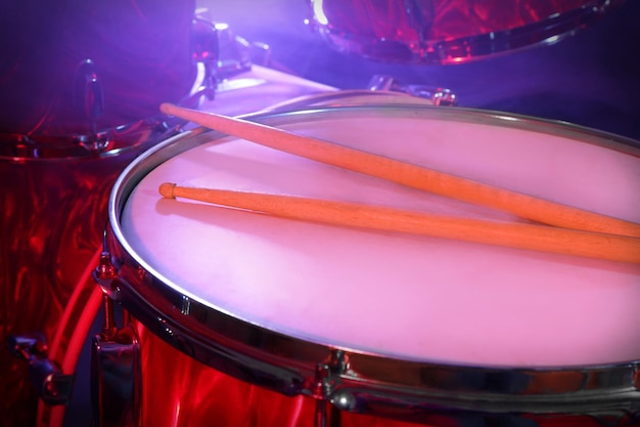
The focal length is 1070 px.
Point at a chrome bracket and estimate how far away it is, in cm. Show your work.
Pixel: (42, 369)
Endpoints: (19, 335), (66, 403)
Apparent span = sqrt((66 - 19)**2 + (403 - 335)**2) = 83 px
True span ~ 5.8 cm
Depth = focal length * true span / apparent span = 1070 * 5.8 / 83 = 74.8 cm
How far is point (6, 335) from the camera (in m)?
0.762
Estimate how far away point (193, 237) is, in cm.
58.7
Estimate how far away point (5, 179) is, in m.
0.726
